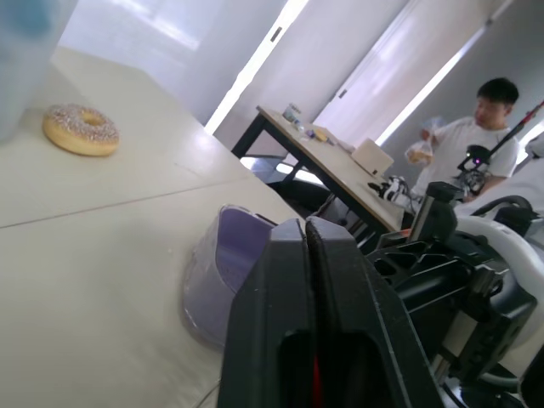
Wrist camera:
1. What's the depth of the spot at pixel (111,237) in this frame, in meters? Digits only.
0.334
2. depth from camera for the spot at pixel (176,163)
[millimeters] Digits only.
543
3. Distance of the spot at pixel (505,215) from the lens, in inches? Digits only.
6.7
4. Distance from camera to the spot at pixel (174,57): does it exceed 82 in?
No.
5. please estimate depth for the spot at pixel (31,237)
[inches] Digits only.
10.9
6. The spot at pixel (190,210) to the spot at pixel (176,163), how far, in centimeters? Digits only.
11.8
